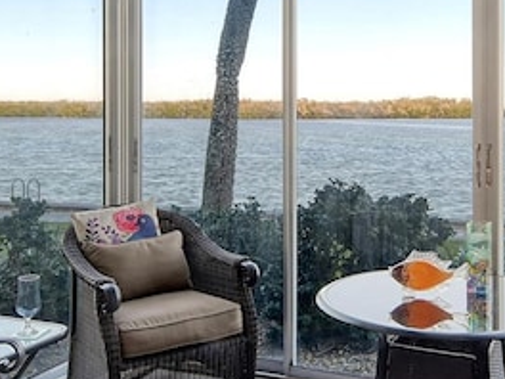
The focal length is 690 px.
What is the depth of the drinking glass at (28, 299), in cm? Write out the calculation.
Opposite edges: (28, 273), (28, 333)
Actual size ≈ 25.7 cm
Size in the image = 333 − 273 = 60 px
Distance = focal length × actual size / size in the image = 690 × 25.7 / 60 = 295.6 cm
